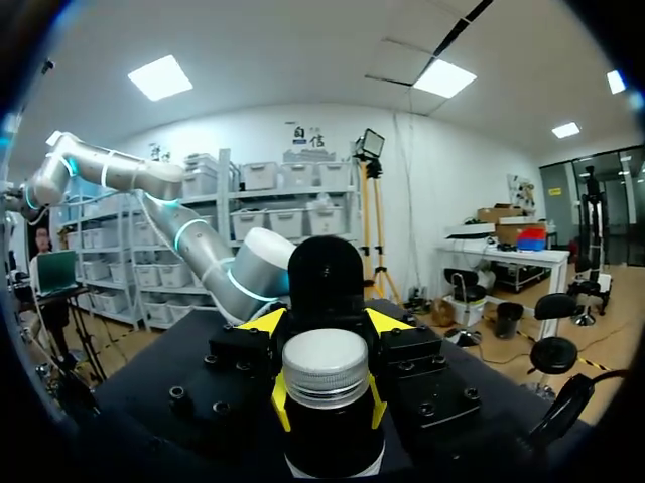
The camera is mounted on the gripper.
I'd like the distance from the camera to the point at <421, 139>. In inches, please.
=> approx. 94.0 in
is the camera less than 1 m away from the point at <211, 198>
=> no
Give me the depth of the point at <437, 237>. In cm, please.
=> approx. 241.5 cm
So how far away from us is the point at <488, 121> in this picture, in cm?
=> approx. 218.9 cm
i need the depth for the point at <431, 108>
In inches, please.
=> approx. 86.6 in
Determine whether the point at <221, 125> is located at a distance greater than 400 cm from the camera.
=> no
